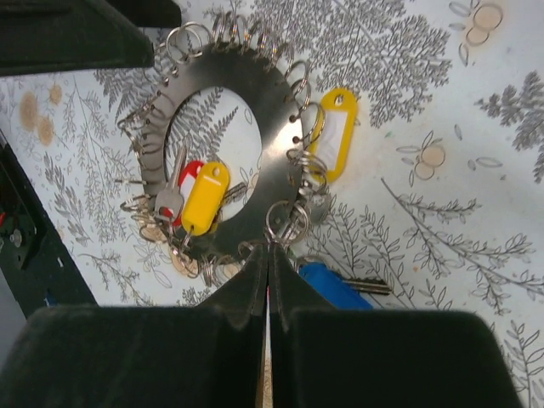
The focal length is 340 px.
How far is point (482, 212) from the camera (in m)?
0.14
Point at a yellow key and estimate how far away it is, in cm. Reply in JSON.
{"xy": [202, 204], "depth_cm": 21.2}
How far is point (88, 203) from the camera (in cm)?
29.5
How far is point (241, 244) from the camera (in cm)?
19.8
